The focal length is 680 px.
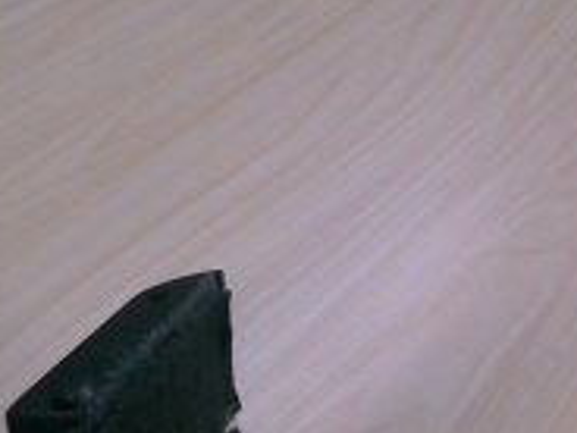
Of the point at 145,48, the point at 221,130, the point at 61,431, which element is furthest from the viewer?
the point at 145,48

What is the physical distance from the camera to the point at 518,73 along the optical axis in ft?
1.136

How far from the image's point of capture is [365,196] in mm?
303

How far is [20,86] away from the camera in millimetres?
353

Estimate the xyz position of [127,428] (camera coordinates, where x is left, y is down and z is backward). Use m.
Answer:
(0.016, 0.022, -0.073)

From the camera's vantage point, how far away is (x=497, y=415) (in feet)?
0.781

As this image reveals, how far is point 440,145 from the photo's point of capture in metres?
0.318

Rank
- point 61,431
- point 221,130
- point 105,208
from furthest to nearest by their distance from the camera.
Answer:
point 221,130, point 105,208, point 61,431

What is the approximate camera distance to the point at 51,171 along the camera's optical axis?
0.321m

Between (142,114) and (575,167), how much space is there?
8.01 inches

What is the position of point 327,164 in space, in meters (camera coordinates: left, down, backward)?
(-0.019, -0.023, -0.314)

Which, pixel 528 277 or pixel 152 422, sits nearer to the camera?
pixel 152 422

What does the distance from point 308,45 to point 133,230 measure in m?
0.136

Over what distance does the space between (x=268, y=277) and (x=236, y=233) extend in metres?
0.026

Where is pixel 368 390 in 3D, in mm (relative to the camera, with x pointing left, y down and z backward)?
(-30, 64, -249)

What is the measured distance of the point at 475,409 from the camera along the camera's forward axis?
0.240 m

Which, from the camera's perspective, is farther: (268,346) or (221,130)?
(221,130)

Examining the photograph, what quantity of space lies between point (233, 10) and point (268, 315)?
7.26 inches

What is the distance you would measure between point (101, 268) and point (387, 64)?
0.170 metres

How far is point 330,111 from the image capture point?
13.18 inches

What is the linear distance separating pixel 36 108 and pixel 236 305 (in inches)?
5.62

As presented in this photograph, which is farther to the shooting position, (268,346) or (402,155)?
(402,155)

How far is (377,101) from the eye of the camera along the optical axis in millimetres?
338
